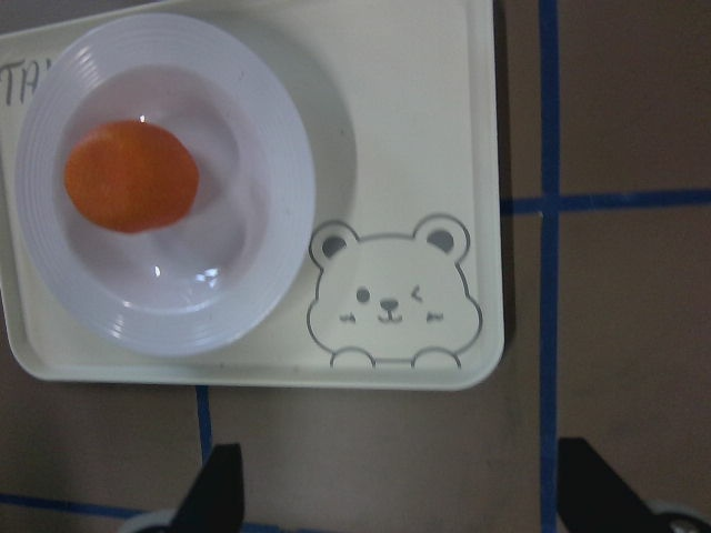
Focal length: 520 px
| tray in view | yes |
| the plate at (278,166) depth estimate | 13.0 inches |
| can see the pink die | no |
